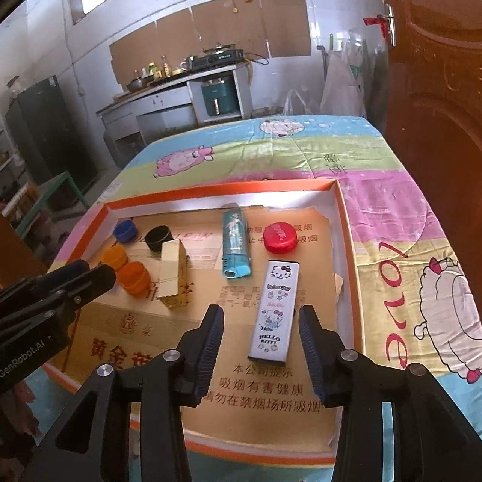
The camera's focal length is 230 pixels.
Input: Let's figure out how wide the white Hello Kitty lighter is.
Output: Looks like 2.5 cm.
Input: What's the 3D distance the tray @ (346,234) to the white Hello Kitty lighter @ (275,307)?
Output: The distance is about 7.9 cm.
